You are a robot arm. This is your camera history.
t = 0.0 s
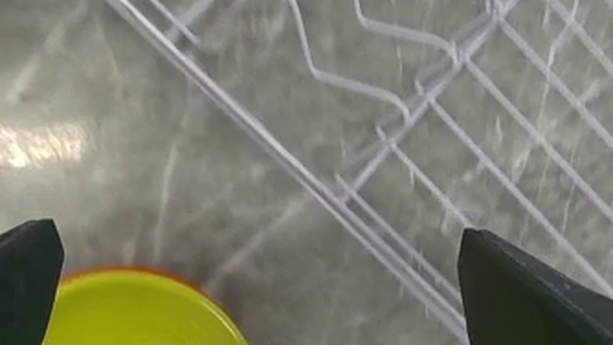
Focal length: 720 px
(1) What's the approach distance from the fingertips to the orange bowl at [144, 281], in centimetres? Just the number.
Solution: 6
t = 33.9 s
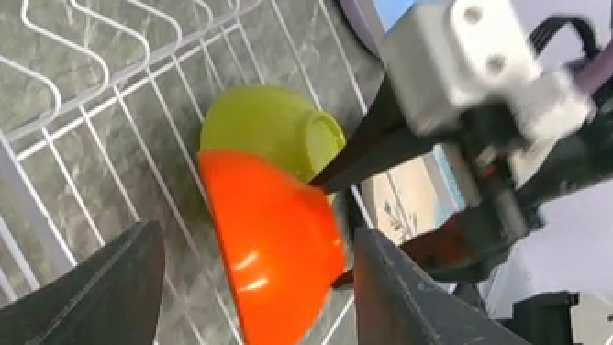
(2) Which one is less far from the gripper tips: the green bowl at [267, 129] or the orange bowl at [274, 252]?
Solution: orange bowl
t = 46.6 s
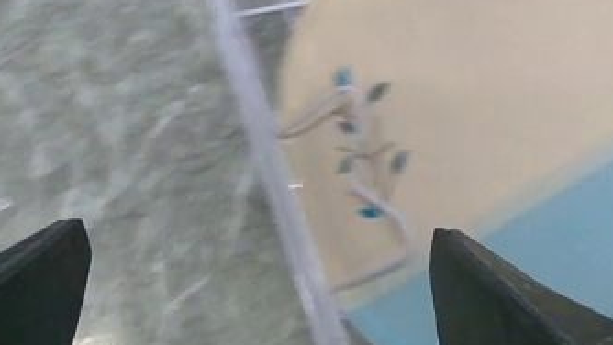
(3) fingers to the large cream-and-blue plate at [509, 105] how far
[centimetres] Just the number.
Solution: 16
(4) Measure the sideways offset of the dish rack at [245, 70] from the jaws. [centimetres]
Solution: left: 2
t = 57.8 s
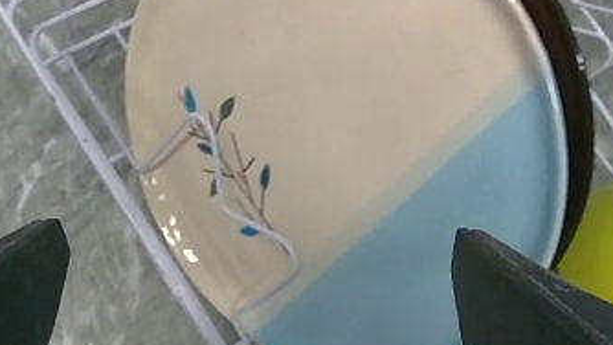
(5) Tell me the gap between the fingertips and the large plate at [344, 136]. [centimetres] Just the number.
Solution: 14
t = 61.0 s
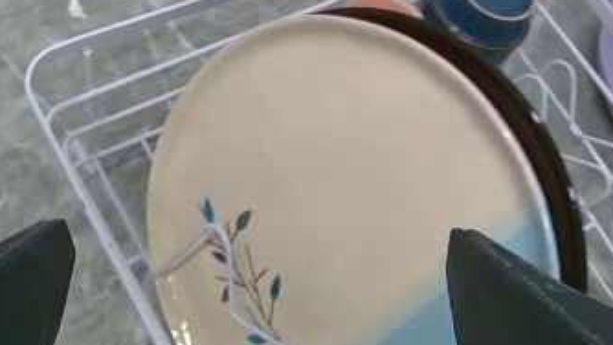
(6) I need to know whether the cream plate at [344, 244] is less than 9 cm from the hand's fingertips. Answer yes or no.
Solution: No
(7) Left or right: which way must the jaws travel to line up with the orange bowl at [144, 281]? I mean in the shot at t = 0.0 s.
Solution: left
